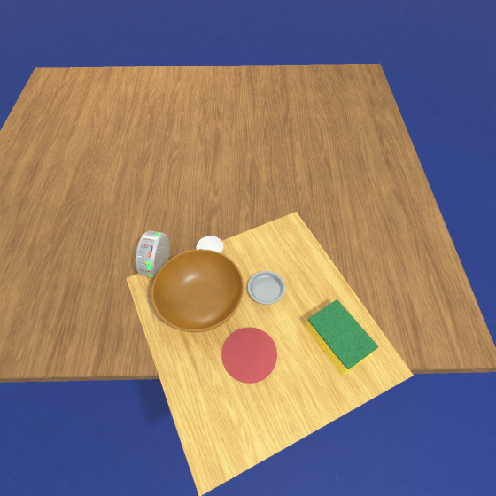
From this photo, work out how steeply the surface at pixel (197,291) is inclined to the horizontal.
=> 0°.
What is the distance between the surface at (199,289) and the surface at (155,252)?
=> 10.8 centimeters.
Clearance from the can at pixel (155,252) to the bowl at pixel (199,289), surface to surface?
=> 0.9 centimeters.
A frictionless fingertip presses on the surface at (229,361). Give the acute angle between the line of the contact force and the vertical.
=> 0°.
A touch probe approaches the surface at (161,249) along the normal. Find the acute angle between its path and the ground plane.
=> 0°.
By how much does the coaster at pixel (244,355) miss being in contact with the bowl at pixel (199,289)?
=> 2.7 centimeters.
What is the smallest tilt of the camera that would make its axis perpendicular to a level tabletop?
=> 34°.
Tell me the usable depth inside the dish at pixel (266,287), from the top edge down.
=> 0.9 centimeters.
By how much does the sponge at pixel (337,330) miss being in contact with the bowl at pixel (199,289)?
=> 11.6 centimeters.
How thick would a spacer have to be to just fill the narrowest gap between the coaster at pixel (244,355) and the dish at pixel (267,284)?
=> 4.5 centimeters.
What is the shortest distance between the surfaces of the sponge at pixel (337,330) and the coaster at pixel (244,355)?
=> 6.2 centimeters.
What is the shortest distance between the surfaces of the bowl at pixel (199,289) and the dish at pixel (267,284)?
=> 2.4 centimeters.
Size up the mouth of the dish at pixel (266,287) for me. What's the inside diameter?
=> 6.1 centimeters.
